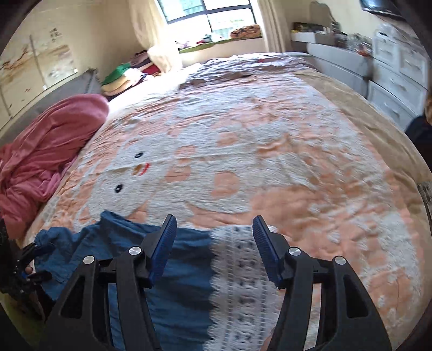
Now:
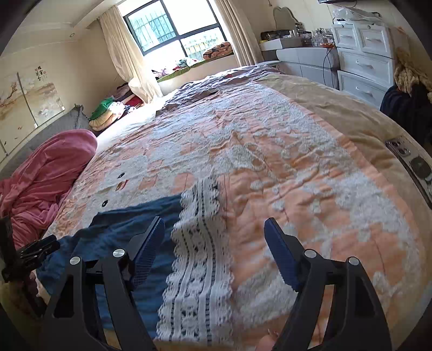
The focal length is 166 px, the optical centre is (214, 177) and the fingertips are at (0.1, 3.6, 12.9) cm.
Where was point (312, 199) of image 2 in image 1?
[361, 235]
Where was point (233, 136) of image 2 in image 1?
[286, 139]
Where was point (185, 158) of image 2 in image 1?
[225, 152]
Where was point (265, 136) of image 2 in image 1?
[319, 149]
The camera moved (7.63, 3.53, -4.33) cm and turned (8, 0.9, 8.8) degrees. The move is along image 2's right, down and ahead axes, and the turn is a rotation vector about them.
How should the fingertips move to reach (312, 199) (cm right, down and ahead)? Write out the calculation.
Match in image 1: (361, 235)
Lens distortion: too large to triangulate
Estimated depth: about 17.2 cm
Right of the camera: about 11.6 cm
Down from the camera: about 2.7 cm
Offset = (right, down, depth) - fingertips = (11.6, 2.7, 17.2) - (0.1, 3.6, 12.9) = (11.5, -0.9, 4.3) cm
Between the fingers? no
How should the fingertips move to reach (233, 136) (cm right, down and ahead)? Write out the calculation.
Match in image 1: (286, 139)
Lens distortion: too large to triangulate
Estimated depth: about 33.5 cm
Right of the camera: about 4.0 cm
Down from the camera: about -8.5 cm
Offset = (right, down, depth) - fingertips = (4.0, -8.5, 33.5) - (0.1, 3.6, 12.9) = (3.9, -12.1, 20.6) cm
Between the fingers? no
